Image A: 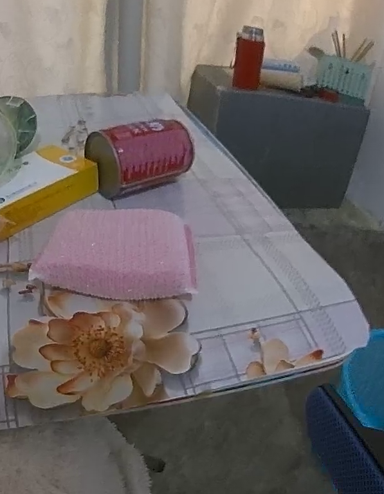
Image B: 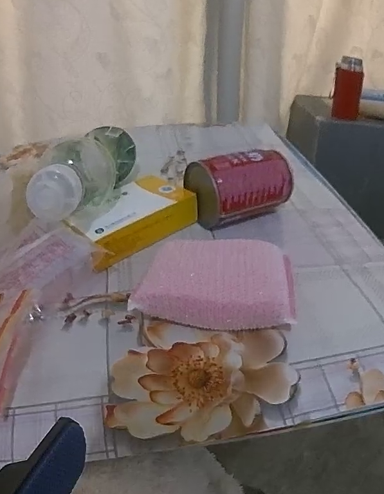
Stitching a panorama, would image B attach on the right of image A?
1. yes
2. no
2.
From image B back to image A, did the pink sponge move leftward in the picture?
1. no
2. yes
2.
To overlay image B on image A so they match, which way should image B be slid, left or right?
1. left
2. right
1.
